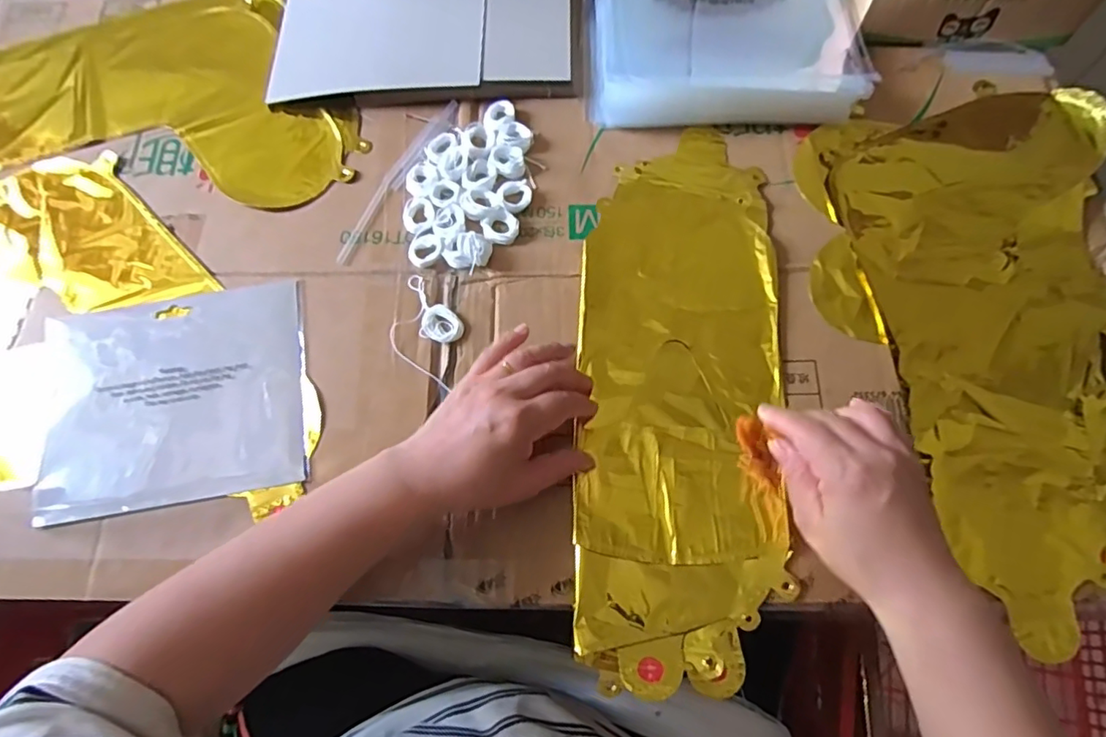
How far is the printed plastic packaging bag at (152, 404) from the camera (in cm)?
42.5
